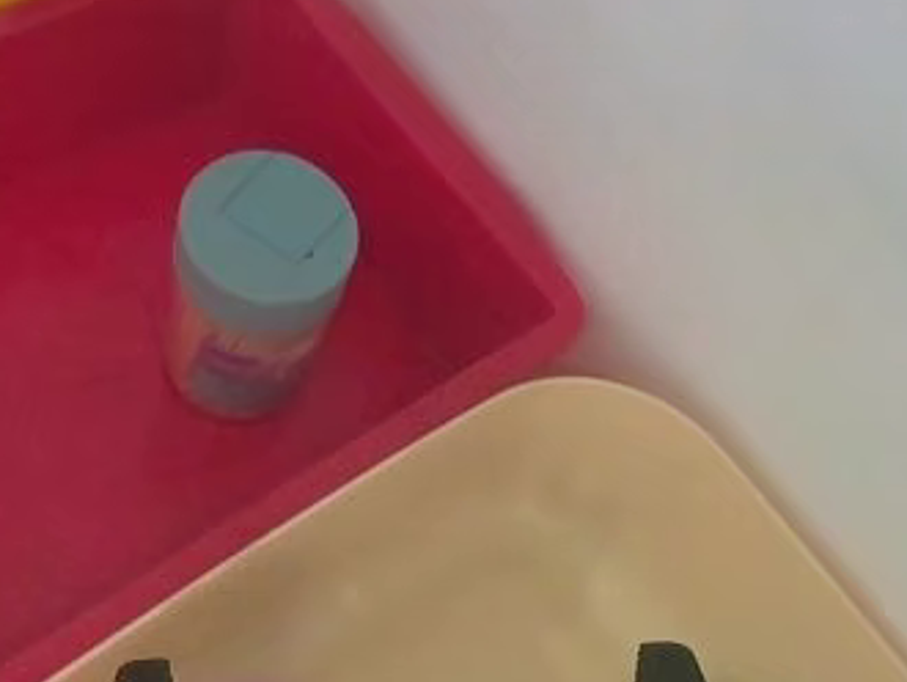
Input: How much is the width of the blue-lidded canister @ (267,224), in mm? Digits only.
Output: 45
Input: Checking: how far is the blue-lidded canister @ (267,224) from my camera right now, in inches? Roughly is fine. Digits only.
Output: 11
